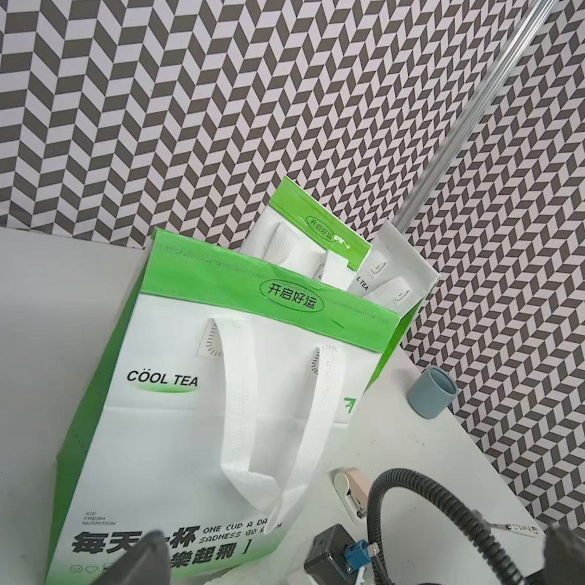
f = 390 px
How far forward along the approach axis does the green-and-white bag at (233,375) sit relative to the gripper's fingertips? 14.8 centimeters.
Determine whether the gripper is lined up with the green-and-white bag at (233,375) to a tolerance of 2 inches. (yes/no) No
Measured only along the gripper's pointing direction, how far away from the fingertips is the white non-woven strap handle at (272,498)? Close to 14.3 centimeters.
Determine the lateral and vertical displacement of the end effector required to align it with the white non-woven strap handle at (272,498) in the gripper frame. It's 5.0 centimeters left and 15.6 centimeters down in the gripper's frame.
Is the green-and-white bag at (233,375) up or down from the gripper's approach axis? In gripper coordinates, the vertical direction toward the green-and-white bag at (233,375) is down.
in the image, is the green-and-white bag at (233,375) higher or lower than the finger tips The green-and-white bag at (233,375) is higher in the image.
